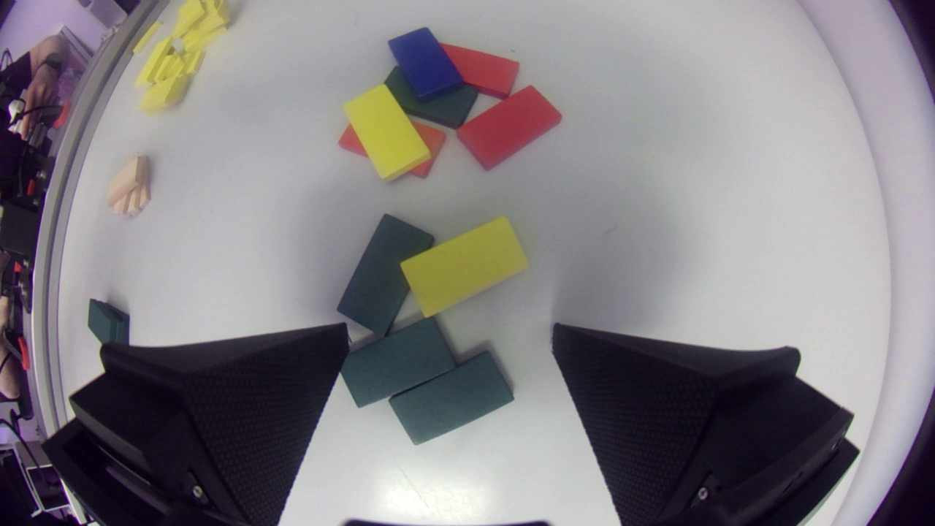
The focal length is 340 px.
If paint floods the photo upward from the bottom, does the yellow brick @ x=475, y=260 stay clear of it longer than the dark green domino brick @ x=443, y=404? yes
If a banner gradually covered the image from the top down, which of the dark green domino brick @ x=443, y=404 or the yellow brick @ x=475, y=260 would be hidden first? the yellow brick
